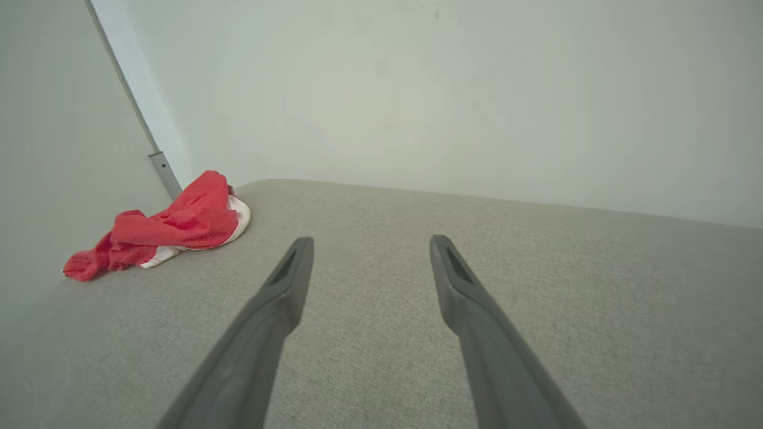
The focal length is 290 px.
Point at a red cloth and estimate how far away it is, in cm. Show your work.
Position in the image: (197, 224)
Opposite edges: (72, 277), (227, 200)
Apparent size = √((227 − 72)² + (277 − 200)²) = 173 px
Real size ≈ 23.0 cm
Distance from the camera = focal length × real size / apparent size = 290 × 23.0 / 173 = 38.6 cm
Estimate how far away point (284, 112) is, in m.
0.713
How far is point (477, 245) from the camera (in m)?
0.286
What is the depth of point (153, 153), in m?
0.935
